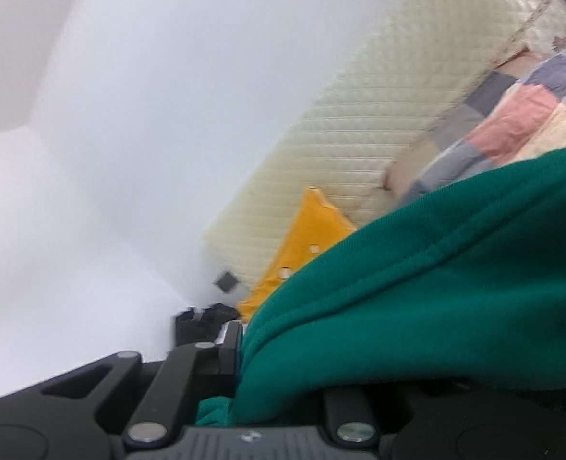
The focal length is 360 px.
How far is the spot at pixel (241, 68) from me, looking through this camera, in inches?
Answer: 50 inches or so.
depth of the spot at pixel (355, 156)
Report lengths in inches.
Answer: Somewhere near 46 inches.
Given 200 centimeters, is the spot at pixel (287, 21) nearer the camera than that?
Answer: Yes
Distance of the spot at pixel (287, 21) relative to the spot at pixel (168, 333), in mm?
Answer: About 1505 millimeters.
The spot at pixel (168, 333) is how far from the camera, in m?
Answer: Looks like 1.66 meters.
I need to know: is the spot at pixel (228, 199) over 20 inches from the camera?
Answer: Yes
